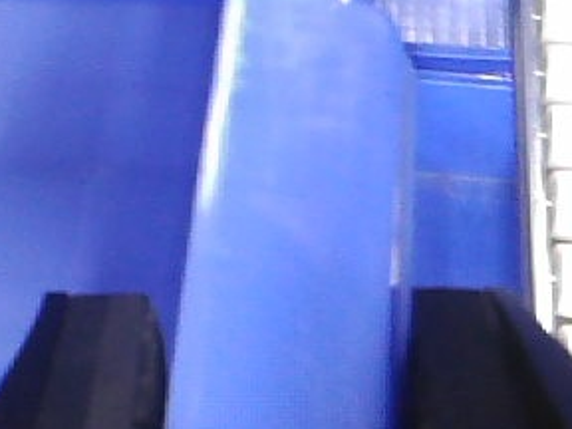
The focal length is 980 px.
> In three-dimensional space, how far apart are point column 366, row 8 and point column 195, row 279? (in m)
My estimate is 0.041 m.
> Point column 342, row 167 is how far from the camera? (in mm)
108 mm or so.
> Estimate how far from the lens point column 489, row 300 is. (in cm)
It's 11.1 cm away.
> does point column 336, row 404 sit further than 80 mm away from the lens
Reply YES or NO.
YES
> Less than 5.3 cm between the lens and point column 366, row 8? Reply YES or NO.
NO
